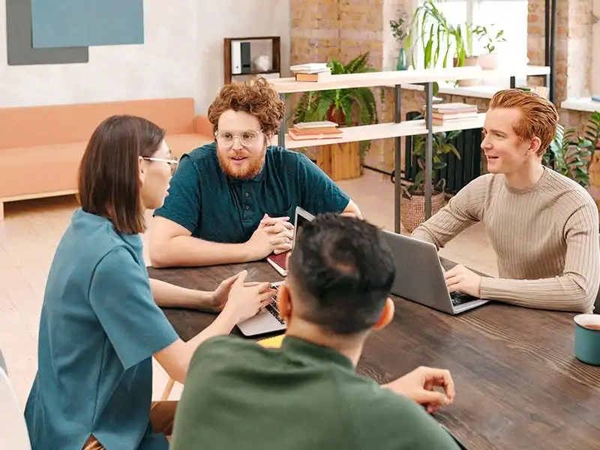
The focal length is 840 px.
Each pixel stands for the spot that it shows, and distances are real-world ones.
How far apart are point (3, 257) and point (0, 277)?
43 centimetres

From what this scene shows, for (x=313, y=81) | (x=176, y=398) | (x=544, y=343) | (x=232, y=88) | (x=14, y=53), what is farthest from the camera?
(x=14, y=53)

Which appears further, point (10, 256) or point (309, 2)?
point (309, 2)

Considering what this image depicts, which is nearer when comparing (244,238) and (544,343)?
(544,343)

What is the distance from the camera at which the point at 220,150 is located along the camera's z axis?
2.84 metres

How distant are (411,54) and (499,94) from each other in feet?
15.7

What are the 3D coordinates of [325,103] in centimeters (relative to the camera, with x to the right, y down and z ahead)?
(22, -102, 705)

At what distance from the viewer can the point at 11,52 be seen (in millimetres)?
6844

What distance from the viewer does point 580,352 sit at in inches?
74.0

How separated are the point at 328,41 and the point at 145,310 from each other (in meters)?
6.51

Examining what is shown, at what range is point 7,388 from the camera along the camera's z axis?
1.62 m

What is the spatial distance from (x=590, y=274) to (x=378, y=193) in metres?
4.80

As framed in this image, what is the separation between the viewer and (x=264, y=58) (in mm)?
7902

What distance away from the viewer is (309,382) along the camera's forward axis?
1.11 m

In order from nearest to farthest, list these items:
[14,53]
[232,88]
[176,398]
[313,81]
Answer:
[232,88] → [176,398] → [313,81] → [14,53]

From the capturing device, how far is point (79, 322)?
178 cm

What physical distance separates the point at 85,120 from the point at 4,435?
574 centimetres

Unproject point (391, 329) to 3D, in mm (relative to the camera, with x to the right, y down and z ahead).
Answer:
(227, 261, 2098)

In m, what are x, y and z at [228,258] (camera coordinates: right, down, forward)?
(-0.23, 0.11, 2.68)

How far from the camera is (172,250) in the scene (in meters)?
2.66

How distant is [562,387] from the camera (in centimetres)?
176

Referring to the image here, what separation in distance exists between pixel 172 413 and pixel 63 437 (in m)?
0.39

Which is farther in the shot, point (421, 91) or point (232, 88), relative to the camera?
point (421, 91)
